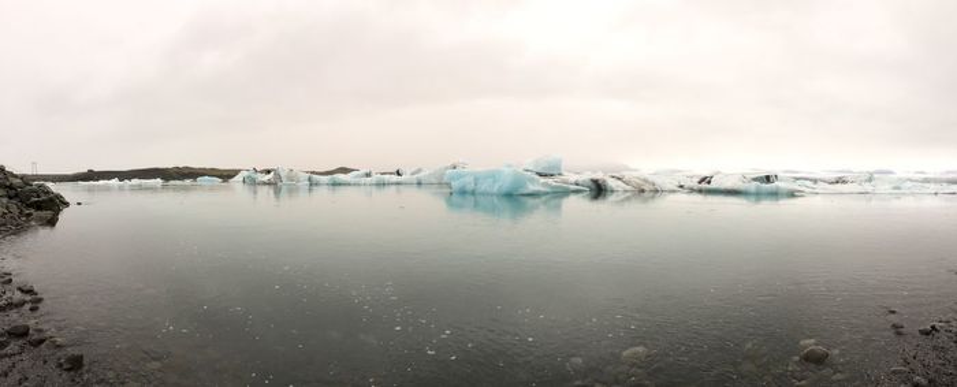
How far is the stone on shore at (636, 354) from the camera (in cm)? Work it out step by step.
Opposite edges: (621, 357), (651, 352)
Real span ≈ 36.5 cm
Span in the image = sqrt((651 - 621)^2 + (357 - 352)^2) = 30 px
Focal length ≈ 510 px
Depth = focal length * real span / span in the image = 510 * 36.5 / 30 = 620.5 cm
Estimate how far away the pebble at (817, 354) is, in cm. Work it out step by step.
Opposite edges: (802, 351), (829, 357)
Real span ≈ 33.1 cm
Span in the image = sqrt((829 - 802)^2 + (357 - 351)^2) = 28 px
Depth = focal length * real span / span in the image = 510 * 33.1 / 28 = 602.9 cm
